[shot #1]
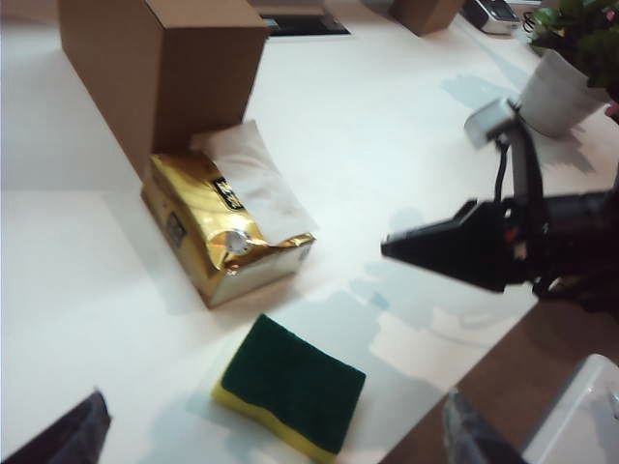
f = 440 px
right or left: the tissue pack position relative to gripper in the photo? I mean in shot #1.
left

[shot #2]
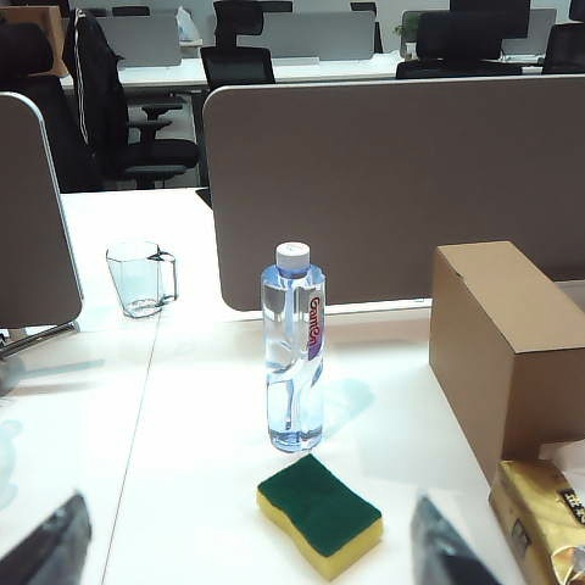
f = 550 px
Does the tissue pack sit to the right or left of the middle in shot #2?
right

